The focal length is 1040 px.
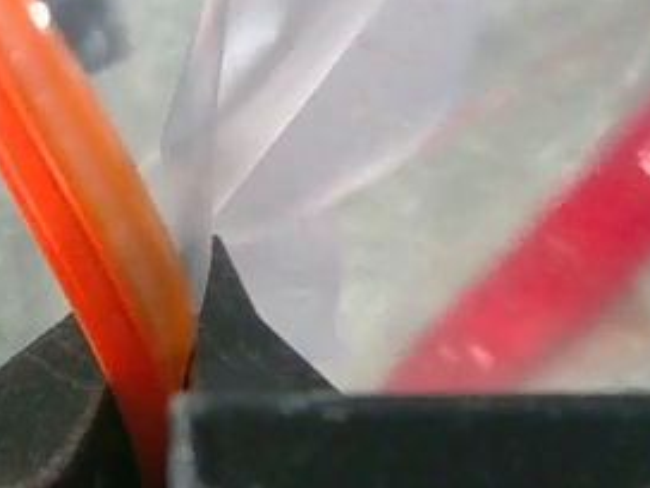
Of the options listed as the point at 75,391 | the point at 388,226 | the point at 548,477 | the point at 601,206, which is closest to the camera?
the point at 548,477

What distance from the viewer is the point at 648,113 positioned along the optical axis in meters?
0.366

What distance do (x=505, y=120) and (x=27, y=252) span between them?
0.277 meters

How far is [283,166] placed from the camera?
1.347 ft

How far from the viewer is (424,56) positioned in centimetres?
40.5

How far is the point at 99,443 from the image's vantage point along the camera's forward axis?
7.4cm

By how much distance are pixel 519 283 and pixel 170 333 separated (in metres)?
0.297

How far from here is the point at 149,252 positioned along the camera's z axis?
89 mm

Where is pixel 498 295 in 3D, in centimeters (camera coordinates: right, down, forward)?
(6.1, 1.7, 38.5)

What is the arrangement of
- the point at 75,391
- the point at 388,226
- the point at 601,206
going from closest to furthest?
1. the point at 75,391
2. the point at 601,206
3. the point at 388,226

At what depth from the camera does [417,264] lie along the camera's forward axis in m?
0.401

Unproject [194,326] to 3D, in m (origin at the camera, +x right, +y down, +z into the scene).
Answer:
(-0.013, 0.008, 0.102)

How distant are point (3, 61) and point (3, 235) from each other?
1.647ft

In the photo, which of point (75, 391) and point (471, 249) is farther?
point (471, 249)

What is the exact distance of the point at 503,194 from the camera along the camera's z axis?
0.392 metres

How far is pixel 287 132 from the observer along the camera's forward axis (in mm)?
414

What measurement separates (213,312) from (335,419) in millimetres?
73

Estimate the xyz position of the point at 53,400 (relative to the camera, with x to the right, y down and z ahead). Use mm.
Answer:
(-22, 13, 84)

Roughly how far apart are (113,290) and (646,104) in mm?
313

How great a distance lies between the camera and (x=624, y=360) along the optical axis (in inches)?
14.41

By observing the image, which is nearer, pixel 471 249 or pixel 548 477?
pixel 548 477

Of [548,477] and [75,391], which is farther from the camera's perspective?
[75,391]
